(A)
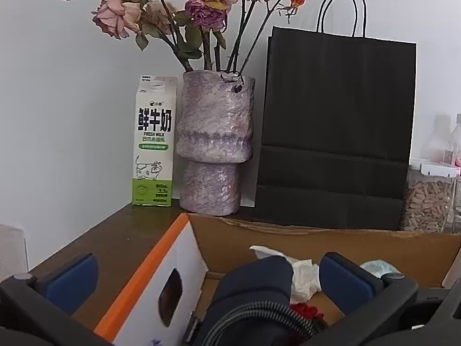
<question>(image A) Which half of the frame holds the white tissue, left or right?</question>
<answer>right</answer>
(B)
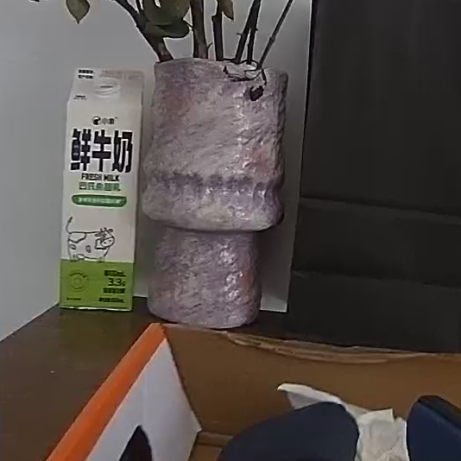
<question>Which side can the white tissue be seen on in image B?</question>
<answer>right</answer>
